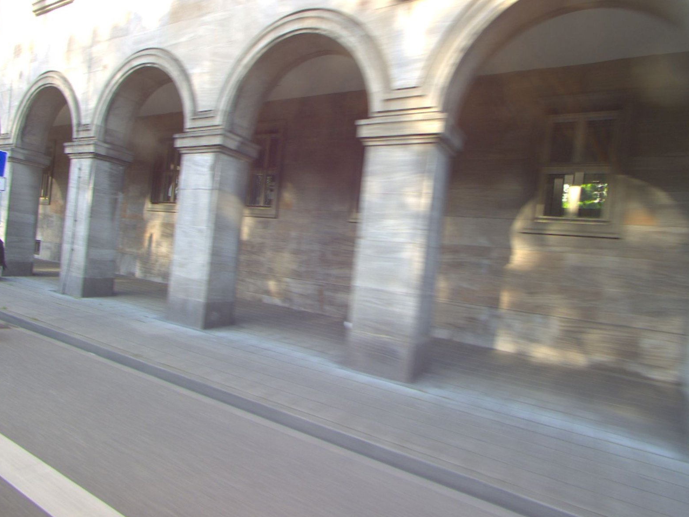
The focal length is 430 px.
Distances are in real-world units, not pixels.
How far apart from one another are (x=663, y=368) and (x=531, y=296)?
216 cm

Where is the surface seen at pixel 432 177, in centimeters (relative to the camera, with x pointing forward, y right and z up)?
(535, 107, 95)

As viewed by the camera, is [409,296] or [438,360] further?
[438,360]

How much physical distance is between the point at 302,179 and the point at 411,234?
5682 mm

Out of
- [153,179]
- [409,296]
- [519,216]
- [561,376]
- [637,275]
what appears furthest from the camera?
[153,179]

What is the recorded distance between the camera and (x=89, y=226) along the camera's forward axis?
8945mm

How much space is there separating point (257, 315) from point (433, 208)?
496cm

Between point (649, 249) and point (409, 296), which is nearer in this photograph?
point (409, 296)

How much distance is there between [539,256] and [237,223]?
540 centimetres

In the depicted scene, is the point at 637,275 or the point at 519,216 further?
the point at 519,216

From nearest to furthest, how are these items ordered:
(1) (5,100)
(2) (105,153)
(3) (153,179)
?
1. (2) (105,153)
2. (1) (5,100)
3. (3) (153,179)

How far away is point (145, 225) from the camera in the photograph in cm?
1344

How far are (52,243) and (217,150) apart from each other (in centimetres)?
1265

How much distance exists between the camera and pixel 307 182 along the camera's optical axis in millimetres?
10454

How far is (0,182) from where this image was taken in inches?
397

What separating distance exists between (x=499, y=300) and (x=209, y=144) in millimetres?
5804

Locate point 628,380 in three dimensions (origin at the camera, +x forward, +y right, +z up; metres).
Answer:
(6.85, 4.43, -1.83)

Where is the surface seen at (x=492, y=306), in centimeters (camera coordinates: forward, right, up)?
(819, 277, -86)

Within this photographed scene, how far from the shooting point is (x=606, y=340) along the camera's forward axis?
727 cm

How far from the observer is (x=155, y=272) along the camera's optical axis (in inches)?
512

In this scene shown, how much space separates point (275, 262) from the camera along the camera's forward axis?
10.8 metres

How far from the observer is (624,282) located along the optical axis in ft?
23.7

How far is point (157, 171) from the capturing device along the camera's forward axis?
13.3 meters
